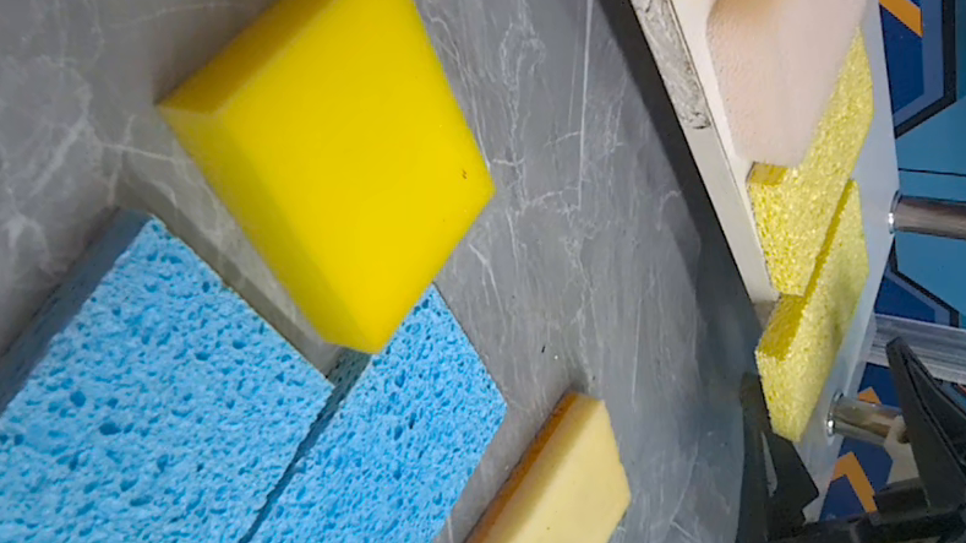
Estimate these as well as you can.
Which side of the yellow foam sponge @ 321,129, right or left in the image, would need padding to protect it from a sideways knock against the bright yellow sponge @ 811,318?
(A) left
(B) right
B
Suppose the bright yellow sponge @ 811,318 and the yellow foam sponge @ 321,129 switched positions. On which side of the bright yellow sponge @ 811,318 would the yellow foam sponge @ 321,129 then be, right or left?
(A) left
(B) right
B
